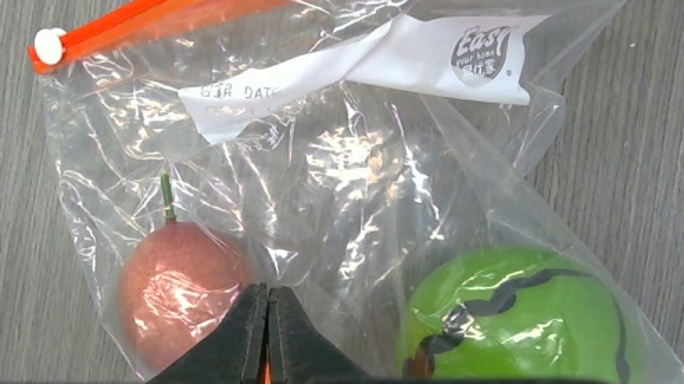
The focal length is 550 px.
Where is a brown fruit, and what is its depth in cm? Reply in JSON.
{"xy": [178, 295], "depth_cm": 20.8}
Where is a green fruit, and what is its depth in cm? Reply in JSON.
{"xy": [518, 318], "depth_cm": 17.5}
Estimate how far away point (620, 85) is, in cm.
24.4
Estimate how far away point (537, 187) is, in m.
0.248
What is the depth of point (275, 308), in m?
0.124
